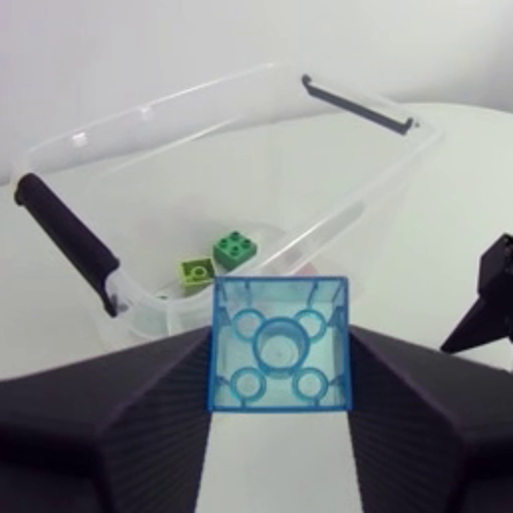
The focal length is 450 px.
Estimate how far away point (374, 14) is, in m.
0.697
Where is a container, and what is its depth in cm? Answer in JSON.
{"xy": [269, 158], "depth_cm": 46.2}
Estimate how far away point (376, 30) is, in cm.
72.1
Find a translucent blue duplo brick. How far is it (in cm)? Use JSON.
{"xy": [279, 350], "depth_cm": 10.1}
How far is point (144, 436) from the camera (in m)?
0.054
